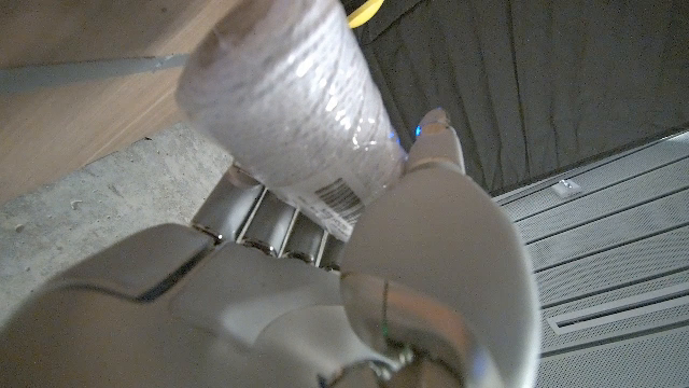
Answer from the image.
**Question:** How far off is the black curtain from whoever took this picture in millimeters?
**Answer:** 812

